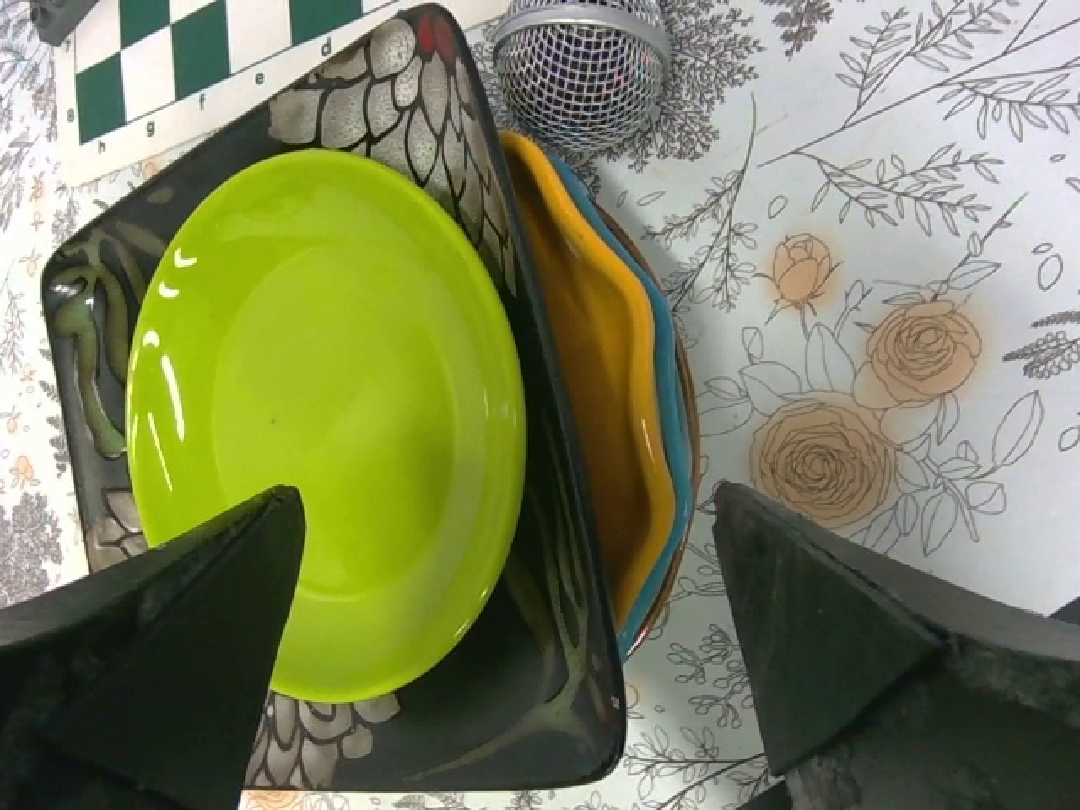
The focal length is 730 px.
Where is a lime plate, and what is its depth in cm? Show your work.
Position in the image: (323, 370)
Edge pixels: (326, 151), (326, 701)
Apparent size = 701 - 151 = 550 px
Actual size ≈ 14.3 cm
Distance = focal length * actual size / apparent size = 730 * 14.3 / 550 = 19.0 cm
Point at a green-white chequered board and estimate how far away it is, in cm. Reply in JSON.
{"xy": [169, 63], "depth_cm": 33.8}
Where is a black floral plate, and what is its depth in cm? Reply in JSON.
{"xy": [507, 724], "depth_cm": 17.8}
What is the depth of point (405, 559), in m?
0.190
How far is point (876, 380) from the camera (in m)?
0.202
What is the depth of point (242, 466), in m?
0.221
